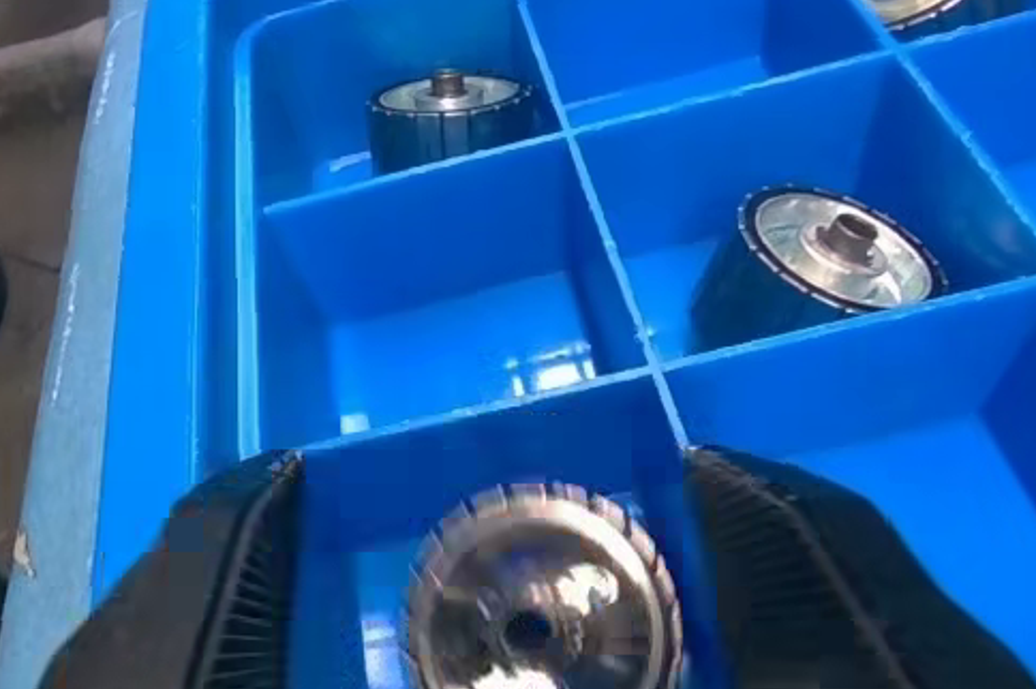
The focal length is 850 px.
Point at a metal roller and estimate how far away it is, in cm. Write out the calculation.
Position in the image: (544, 638)
Edges: (403, 632), (681, 632)
Size in pixels = 681 - 403 = 278 px
Real size ≈ 3.6 cm
Depth = focal length × real size / size in pixels = 850 × 3.6 / 278 = 11.0 cm
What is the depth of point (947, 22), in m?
0.153
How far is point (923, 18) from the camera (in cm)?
15.3
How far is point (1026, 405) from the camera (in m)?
0.124
